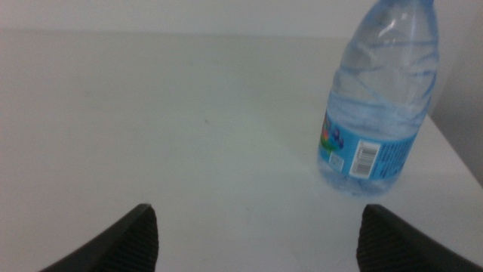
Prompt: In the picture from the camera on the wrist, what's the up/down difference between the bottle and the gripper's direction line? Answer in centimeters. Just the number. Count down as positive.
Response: -3.2

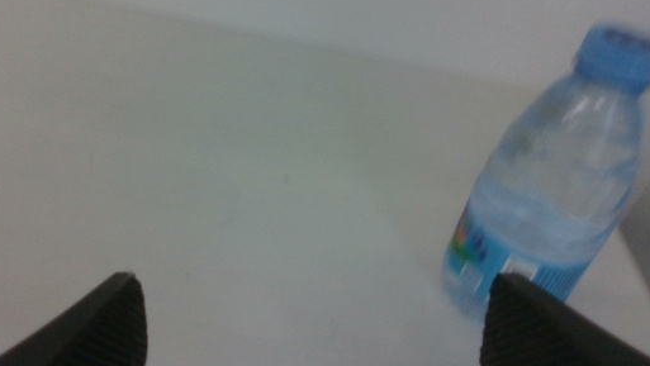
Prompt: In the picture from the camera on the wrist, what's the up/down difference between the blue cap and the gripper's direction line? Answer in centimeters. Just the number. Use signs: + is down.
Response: -3.3

